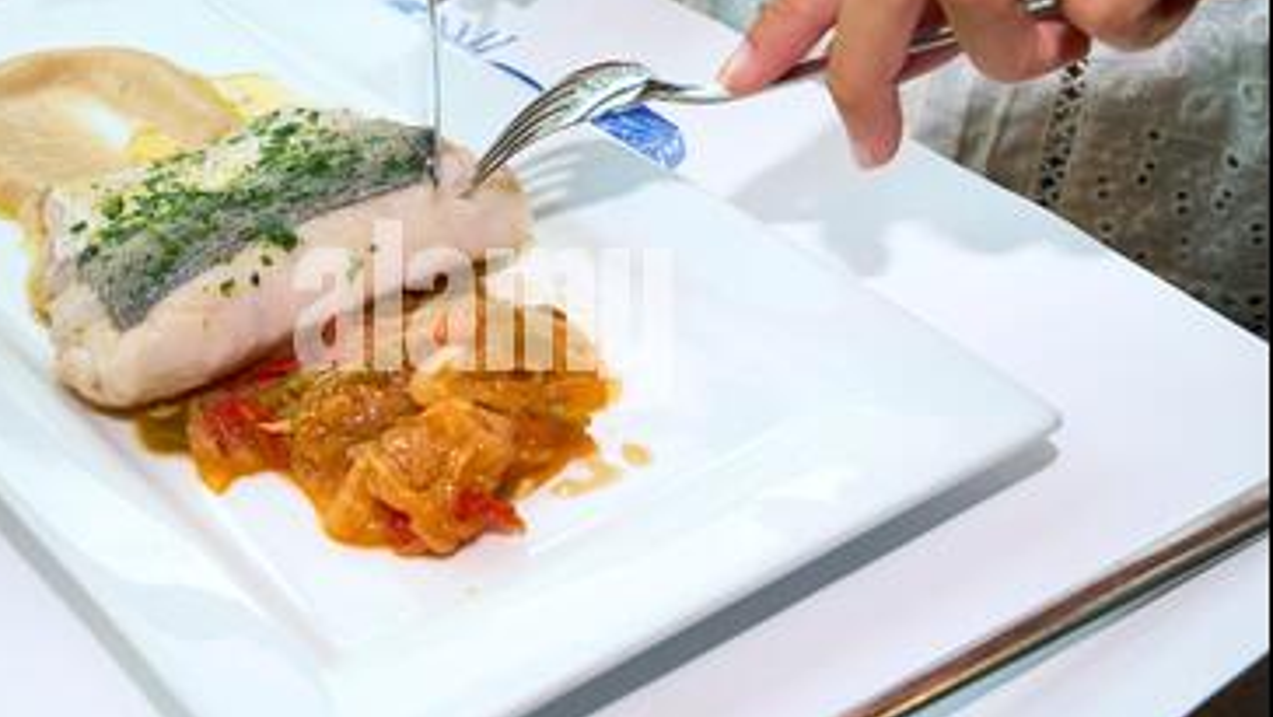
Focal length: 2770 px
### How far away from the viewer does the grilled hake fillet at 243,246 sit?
Depth: 59.4 centimetres.

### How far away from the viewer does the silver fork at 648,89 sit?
Depth: 62.0 centimetres.

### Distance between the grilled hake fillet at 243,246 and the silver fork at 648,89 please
Just about 9.9 centimetres.

